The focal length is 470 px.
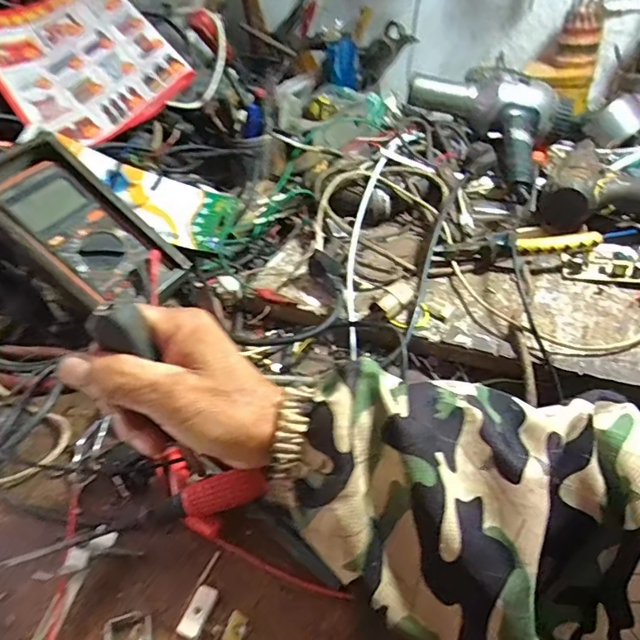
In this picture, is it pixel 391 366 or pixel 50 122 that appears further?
pixel 50 122

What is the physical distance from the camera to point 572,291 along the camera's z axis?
0.44 m

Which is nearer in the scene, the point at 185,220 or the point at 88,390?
the point at 88,390

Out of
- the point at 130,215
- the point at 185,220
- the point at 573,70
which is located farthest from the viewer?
the point at 573,70

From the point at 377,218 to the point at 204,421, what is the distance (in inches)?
15.47

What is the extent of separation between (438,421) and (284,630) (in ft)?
0.50

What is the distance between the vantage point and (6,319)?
18.95 inches

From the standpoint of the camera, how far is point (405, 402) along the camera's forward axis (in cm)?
27.5

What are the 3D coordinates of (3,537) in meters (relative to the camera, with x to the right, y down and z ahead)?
(-0.220, 0.151, 0.327)

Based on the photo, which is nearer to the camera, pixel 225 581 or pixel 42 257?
pixel 225 581

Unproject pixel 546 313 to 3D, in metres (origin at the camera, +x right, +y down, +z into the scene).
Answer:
(0.203, -0.006, 0.419)

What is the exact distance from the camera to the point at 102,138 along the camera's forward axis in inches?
22.96

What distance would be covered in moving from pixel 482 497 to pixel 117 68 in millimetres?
658

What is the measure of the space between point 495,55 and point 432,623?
0.87 metres

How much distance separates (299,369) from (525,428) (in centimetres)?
21.1

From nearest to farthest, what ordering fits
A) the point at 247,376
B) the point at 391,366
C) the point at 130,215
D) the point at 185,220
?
the point at 247,376, the point at 391,366, the point at 130,215, the point at 185,220

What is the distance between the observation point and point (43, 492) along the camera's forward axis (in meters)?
0.35

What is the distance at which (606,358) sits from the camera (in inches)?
14.70

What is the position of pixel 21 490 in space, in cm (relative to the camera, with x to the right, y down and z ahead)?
(-22.2, 12.7, 35.0)

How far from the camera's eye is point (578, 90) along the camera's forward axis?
71.3cm

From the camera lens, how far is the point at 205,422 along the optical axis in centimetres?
24.5

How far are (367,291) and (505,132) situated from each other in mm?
286

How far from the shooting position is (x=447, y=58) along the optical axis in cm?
82.6
